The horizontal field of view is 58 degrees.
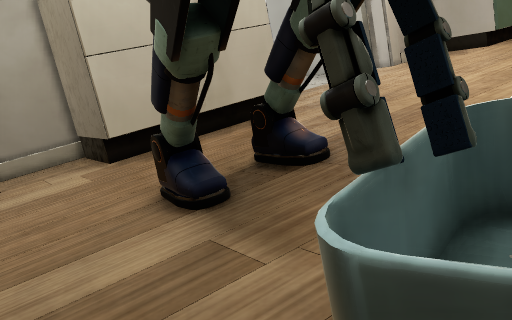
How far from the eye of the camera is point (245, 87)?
159.1 cm

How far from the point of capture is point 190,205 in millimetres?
785

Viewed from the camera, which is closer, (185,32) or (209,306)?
(209,306)

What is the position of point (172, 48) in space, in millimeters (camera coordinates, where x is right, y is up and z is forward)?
(-114, 152, 628)

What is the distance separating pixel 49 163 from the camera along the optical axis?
1.58 metres

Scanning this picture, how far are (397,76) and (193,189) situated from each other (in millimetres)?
1542

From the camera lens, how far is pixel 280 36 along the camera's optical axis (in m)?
0.86

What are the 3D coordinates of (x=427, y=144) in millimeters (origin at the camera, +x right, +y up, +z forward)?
(139, 13, 374)

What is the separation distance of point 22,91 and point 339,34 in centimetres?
154.6

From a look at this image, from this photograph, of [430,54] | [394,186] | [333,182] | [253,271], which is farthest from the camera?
[333,182]

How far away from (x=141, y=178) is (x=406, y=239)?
872 millimetres

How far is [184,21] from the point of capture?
0.59 m

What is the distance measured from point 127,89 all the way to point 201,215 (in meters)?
0.73

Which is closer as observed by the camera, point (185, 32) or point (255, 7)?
point (185, 32)

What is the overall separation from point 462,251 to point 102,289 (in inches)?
16.03

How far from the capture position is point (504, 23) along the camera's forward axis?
8.208 ft

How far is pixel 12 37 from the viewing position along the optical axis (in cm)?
150.1

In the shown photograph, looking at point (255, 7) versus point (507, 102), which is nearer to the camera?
point (507, 102)

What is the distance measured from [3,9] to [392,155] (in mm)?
1611

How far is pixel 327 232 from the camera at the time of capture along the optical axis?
0.714ft

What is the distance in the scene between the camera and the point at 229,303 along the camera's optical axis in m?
0.47

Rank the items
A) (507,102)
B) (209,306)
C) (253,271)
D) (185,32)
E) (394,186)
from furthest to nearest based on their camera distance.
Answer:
(185,32), (253,271), (209,306), (507,102), (394,186)

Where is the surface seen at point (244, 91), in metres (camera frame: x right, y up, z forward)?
(-0.040, 0.236, 1.590)
